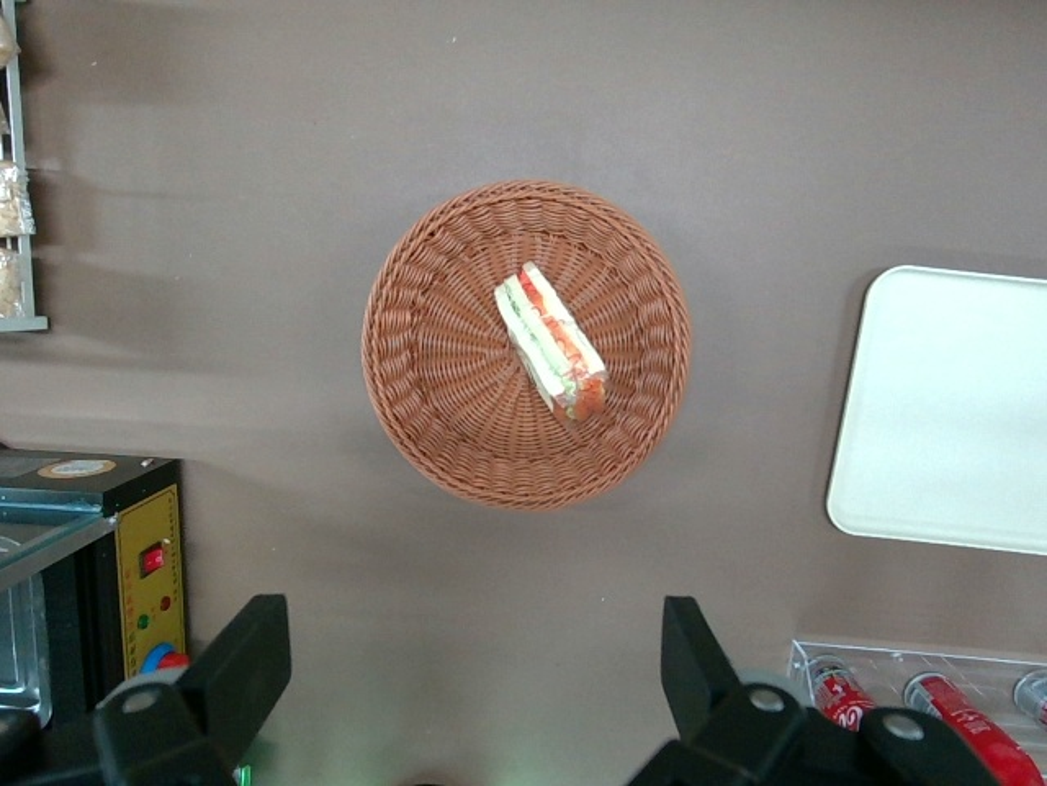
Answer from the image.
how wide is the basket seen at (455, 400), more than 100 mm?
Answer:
yes
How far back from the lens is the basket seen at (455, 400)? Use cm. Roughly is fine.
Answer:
62 cm
